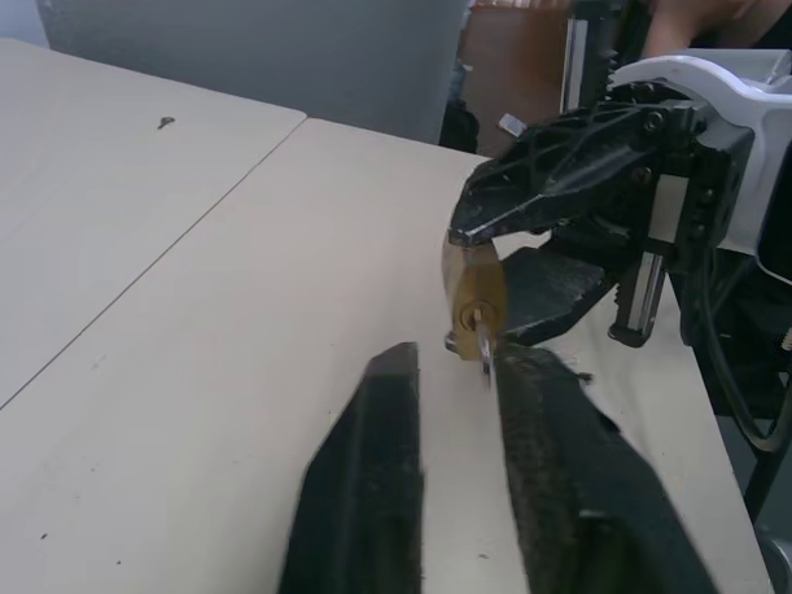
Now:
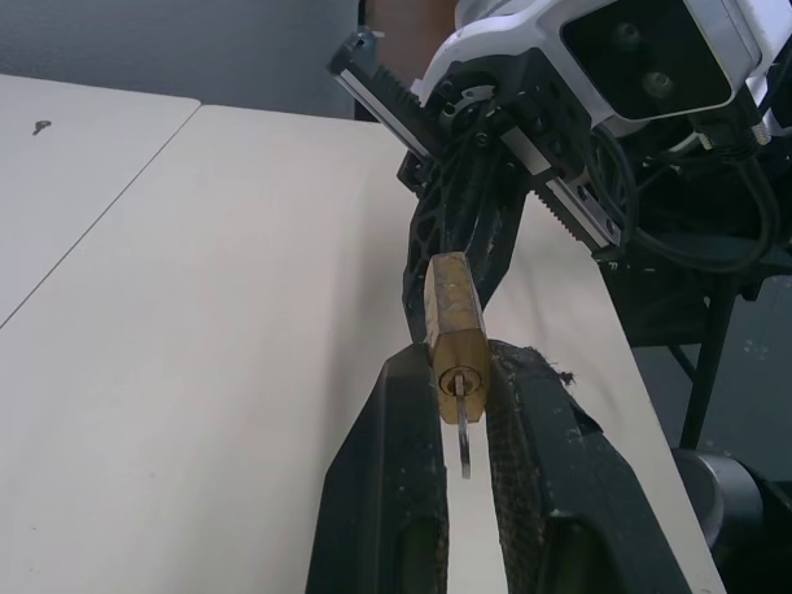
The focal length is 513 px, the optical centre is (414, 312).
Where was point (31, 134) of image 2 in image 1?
[156, 128]
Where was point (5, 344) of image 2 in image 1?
[115, 315]
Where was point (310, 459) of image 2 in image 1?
hidden
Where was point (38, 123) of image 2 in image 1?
[163, 119]
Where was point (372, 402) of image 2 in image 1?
on the gripper
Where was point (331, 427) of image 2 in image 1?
hidden
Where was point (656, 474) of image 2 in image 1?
[734, 547]
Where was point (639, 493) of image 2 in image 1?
on the gripper
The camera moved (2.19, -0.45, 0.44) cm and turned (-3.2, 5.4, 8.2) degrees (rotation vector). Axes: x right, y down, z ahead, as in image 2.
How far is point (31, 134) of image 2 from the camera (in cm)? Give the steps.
In image 1: (156, 128)
Lens distortion: too large to triangulate
Depth ≈ 45.3 cm
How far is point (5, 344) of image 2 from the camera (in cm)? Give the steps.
In image 1: (115, 315)
Lens distortion: too large to triangulate
Depth ≈ 27.2 cm
